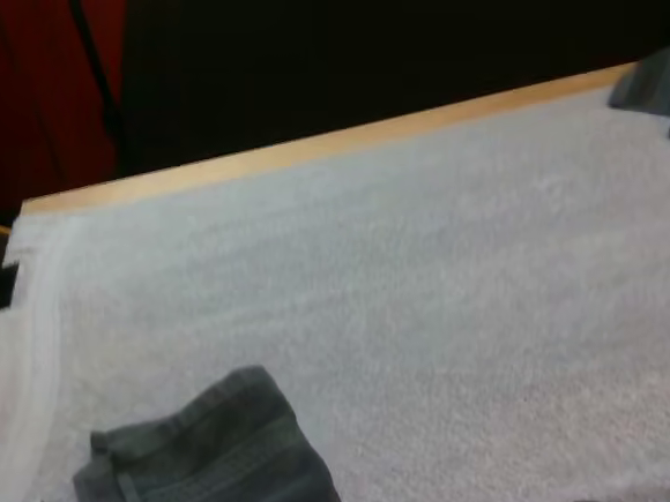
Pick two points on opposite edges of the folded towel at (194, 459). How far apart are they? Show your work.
Real size ≈ 16.6 cm
Edges: (90, 459), (321, 459)
Size in the image = 321 - 90 = 231 px
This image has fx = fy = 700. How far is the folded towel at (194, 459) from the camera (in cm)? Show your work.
Distance = focal length · real size / size in the image = 700 · 16.6 / 231 = 50.3 cm
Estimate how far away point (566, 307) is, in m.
0.547
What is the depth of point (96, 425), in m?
0.544
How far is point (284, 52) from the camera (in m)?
1.111
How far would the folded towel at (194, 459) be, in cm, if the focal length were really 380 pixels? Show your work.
Distance = focal length · real size / size in the image = 380 · 16.6 / 231 = 27.3 cm
